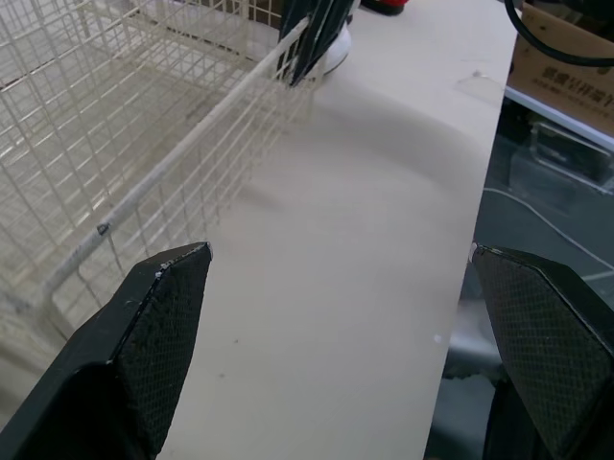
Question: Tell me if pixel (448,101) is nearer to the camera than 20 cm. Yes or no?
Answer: no

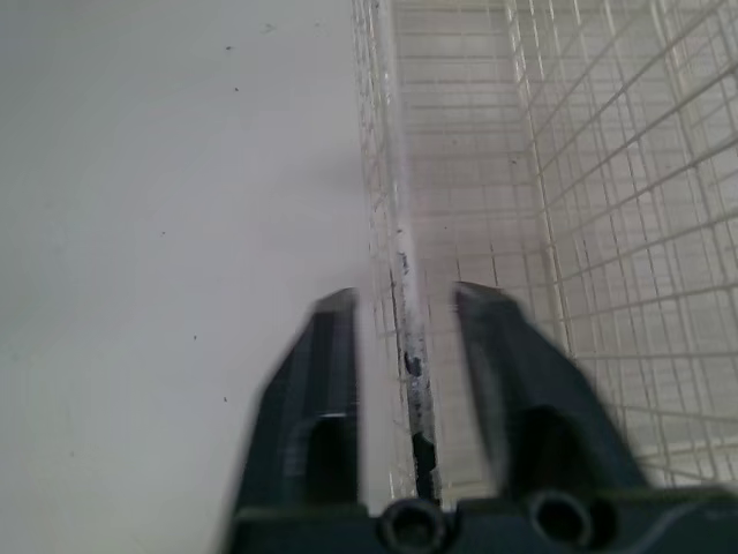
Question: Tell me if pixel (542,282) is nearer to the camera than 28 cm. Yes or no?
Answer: yes

